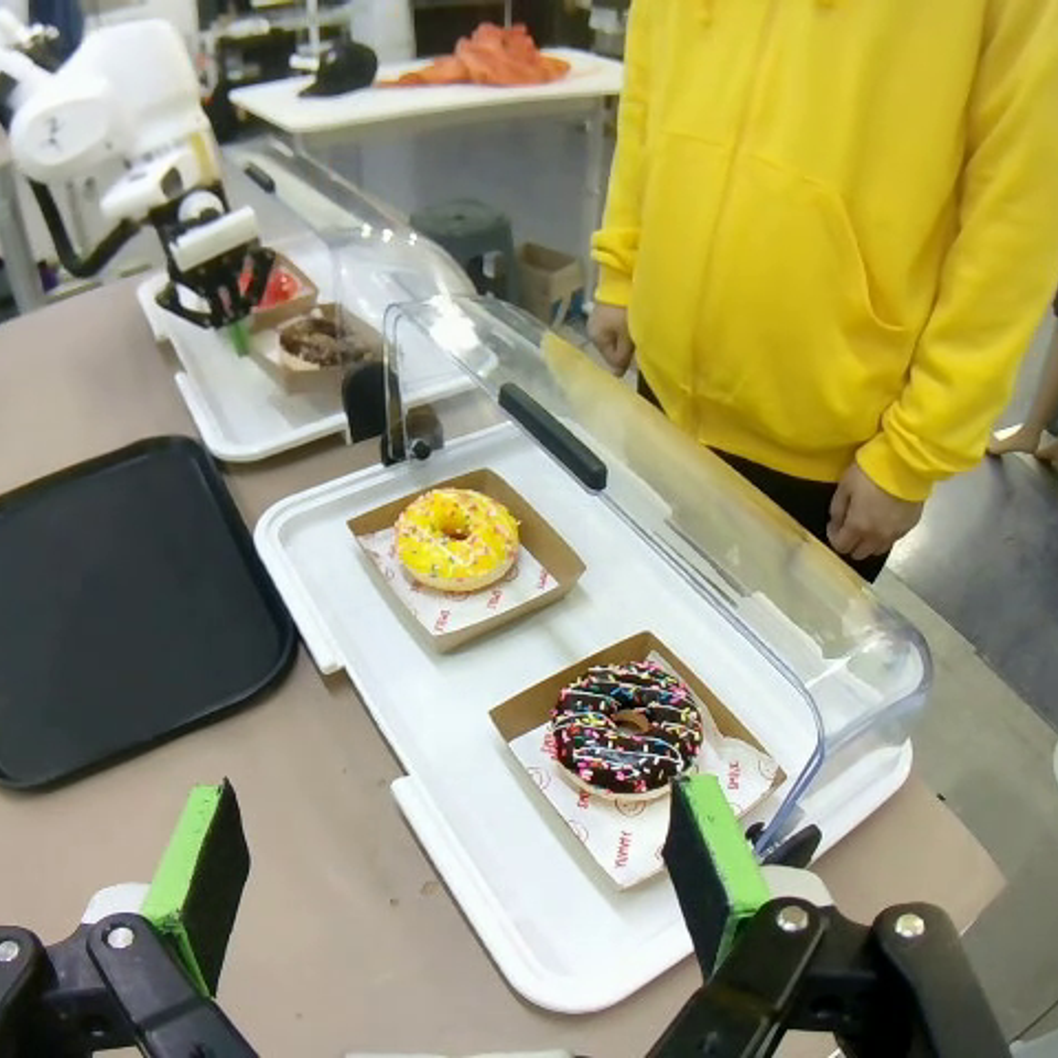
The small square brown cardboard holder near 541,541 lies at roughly 605 millimeters from the camera.
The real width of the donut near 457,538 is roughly 92 millimeters.
